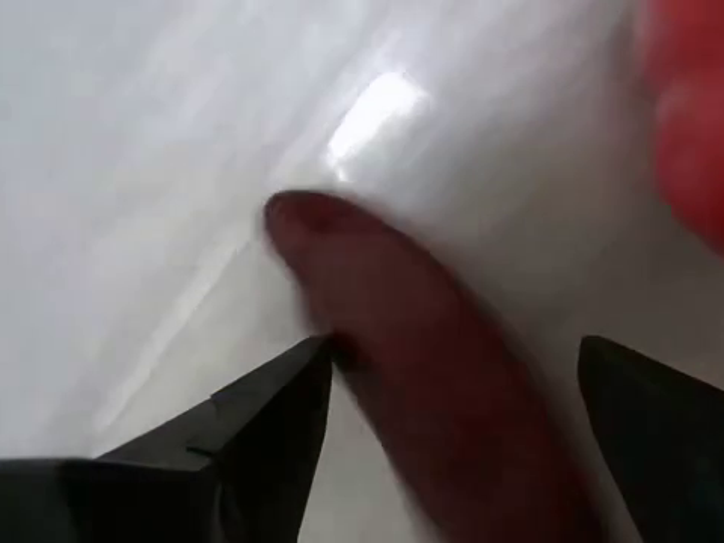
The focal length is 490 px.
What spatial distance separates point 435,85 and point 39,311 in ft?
0.432

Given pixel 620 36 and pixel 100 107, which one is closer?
pixel 620 36

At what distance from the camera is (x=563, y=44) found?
0.381 feet

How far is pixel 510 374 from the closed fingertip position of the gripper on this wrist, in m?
0.021

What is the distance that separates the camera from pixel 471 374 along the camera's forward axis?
11.8 centimetres

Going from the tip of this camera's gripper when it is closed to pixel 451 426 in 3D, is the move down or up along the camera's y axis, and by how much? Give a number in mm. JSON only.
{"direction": "down", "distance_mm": 19}

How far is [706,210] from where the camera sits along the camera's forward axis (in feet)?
0.233

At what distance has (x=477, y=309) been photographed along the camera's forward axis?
121 mm

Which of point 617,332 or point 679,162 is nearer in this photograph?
point 679,162

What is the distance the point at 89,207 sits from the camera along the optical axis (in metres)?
0.144

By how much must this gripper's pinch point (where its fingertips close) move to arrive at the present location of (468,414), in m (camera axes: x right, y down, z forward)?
(0.006, 0.015, 0.012)

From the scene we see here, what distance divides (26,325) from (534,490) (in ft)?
0.505

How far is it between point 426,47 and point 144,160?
0.081 metres

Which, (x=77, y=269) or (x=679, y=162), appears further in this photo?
(x=77, y=269)

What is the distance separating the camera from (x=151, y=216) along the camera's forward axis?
142mm

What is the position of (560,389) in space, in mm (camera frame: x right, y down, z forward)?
(57, 34, 134)

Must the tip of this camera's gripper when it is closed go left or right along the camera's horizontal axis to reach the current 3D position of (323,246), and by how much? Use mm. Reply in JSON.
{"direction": "left", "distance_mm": 30}

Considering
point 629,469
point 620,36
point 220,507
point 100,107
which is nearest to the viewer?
point 220,507

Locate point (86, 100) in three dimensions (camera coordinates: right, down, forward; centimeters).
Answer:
(-7.3, -4.6, 13.8)

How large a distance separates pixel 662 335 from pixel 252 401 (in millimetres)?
112

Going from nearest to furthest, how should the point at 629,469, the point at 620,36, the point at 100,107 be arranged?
the point at 629,469 → the point at 620,36 → the point at 100,107

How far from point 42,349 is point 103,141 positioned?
0.066 meters

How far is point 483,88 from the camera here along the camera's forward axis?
12.1 centimetres

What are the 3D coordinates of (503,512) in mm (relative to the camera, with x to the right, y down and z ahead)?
(38, 64, 125)

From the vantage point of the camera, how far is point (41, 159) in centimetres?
14.3

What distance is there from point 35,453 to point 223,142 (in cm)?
11.8

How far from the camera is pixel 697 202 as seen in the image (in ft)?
0.237
